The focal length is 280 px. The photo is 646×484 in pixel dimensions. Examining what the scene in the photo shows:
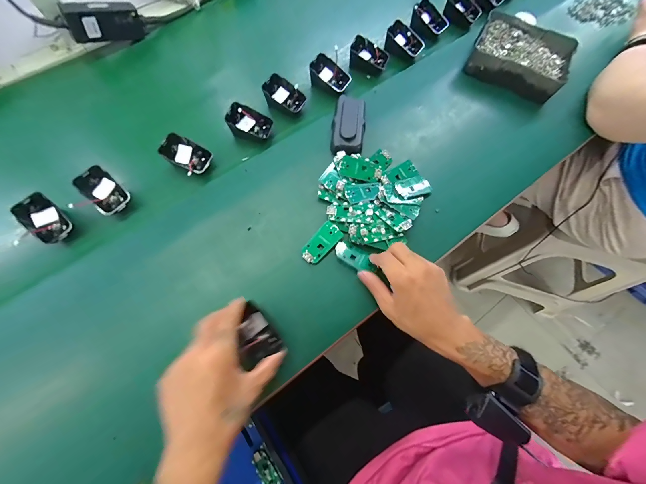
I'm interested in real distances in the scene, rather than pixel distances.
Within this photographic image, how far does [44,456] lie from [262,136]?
26.78 inches

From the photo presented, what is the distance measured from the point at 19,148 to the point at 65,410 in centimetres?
68.8

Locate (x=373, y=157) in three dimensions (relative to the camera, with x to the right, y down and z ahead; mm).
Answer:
(79, -133, 436)

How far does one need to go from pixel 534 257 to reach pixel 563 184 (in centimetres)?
26.3

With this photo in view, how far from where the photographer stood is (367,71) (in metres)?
0.508

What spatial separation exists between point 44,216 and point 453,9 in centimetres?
79.6

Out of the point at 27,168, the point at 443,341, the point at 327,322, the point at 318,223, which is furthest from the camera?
the point at 27,168

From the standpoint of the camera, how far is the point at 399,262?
0.332m

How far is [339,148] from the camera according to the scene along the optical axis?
42.9 cm

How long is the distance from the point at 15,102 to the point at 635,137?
134.0cm

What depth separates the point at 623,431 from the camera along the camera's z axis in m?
0.280

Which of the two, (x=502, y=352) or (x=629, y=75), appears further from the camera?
(x=629, y=75)

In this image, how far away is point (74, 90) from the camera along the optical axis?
79.2cm

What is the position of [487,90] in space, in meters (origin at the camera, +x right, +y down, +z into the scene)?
(0.302, -0.278, 0.510)

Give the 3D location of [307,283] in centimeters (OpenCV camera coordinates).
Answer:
(-2.0, 5.5, 37.3)

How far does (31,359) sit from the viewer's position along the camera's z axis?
1.791 feet

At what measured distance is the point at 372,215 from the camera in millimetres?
391

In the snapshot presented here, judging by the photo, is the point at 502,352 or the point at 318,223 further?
the point at 318,223

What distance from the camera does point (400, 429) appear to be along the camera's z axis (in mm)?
614

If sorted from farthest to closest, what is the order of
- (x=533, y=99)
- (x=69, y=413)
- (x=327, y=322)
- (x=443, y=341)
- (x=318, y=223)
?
(x=69, y=413) → (x=533, y=99) → (x=318, y=223) → (x=327, y=322) → (x=443, y=341)

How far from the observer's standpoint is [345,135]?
16.74 inches

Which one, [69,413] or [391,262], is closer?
[391,262]

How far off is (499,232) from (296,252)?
887 mm
